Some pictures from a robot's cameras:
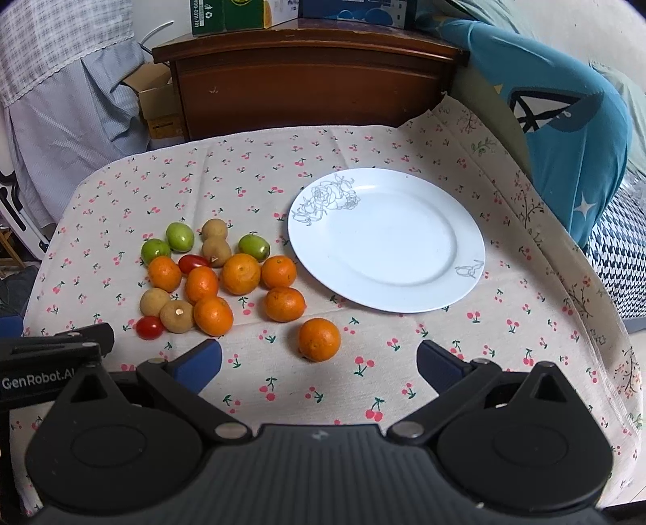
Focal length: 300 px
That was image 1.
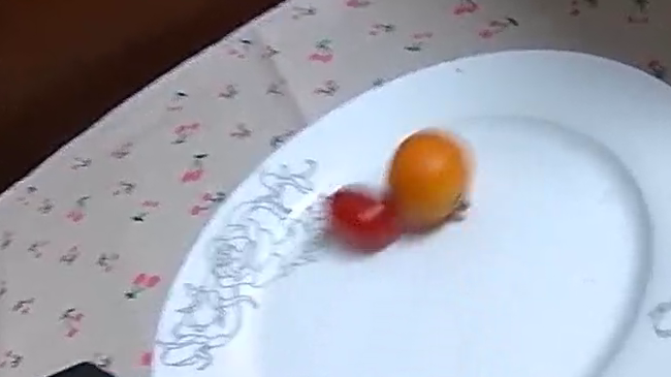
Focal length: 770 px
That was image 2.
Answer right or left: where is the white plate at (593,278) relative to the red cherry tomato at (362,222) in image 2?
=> right
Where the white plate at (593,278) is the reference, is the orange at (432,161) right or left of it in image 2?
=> left
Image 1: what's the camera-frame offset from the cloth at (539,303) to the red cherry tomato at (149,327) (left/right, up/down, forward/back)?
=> left by 0.369 m; down by 0.011 m; back by 0.039 m
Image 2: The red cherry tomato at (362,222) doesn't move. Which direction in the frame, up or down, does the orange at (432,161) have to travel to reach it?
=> down
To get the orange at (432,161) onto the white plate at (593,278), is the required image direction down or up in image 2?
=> down
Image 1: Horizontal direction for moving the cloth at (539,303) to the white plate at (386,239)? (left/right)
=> left
